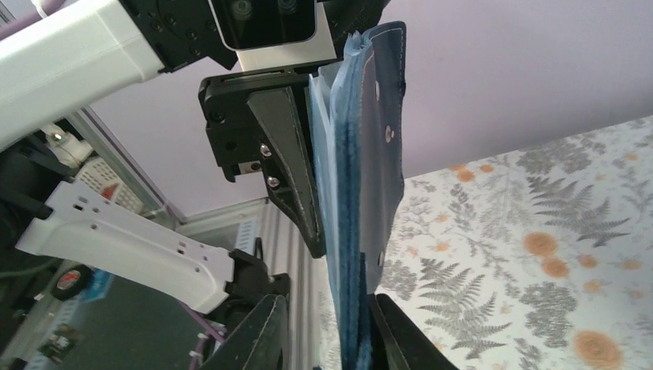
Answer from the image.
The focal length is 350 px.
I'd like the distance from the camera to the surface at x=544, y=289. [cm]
44 cm.
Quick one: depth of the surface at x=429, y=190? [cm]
About 63 cm.
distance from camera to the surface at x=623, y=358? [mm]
About 365 mm from the camera.
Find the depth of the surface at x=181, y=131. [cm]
That's 64 cm.
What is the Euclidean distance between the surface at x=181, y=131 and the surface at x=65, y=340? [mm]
Around 432 mm.
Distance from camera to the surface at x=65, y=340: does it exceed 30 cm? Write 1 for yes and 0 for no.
1
